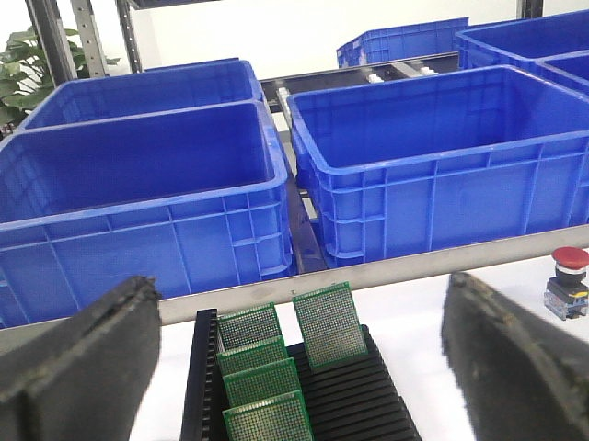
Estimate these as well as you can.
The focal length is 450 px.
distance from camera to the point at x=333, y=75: 145 cm.
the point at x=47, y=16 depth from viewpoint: 120 cm.
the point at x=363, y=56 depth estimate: 185 cm.
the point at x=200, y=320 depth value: 45 cm.
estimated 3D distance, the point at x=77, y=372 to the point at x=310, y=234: 61 cm.
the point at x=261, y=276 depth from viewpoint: 60 cm.
